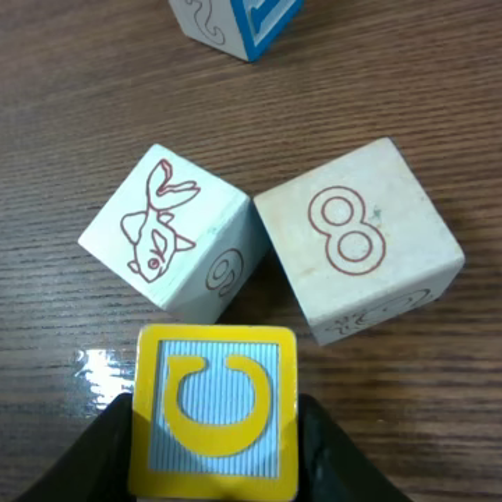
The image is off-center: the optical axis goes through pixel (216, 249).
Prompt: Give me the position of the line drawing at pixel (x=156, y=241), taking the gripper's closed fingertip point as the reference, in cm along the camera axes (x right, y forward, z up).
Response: [-1.3, 0.3, 3.7]

